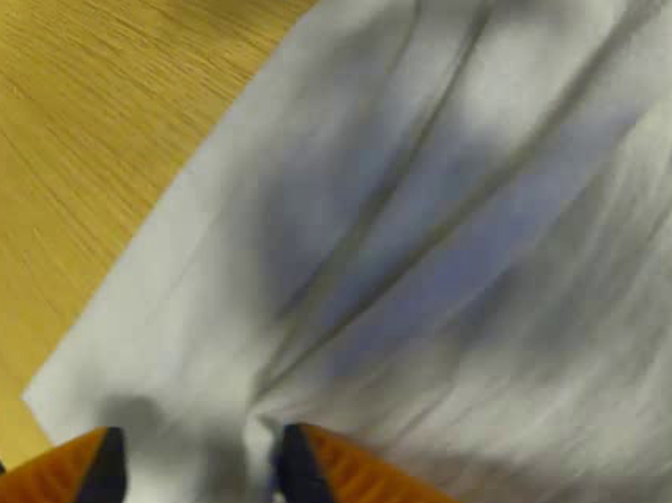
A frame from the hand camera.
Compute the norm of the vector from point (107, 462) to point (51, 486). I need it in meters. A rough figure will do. Somewhere around 0.02m.
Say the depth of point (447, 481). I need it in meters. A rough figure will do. Maybe 0.11m.
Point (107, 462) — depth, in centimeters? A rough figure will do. Looks like 11cm.
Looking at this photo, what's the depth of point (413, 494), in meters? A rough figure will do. 0.10m, roughly.
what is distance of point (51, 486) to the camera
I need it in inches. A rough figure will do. Close to 3in.
